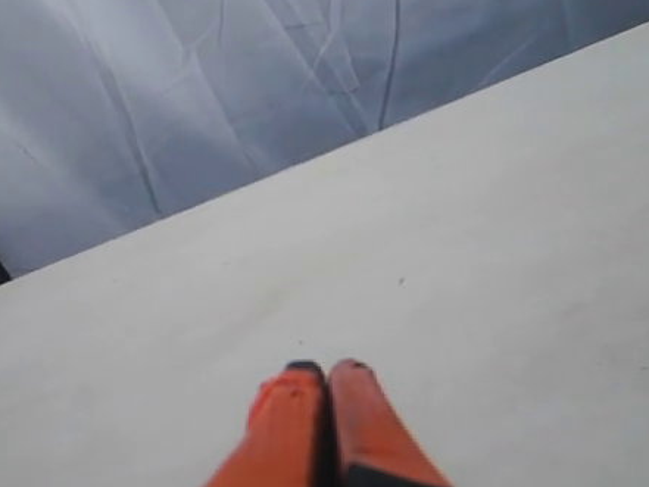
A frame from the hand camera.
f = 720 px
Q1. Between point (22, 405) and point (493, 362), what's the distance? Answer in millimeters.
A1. approximately 358 millimeters

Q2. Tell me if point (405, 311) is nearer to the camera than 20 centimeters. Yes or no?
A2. no

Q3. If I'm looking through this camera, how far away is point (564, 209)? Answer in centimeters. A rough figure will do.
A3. approximately 53 centimeters

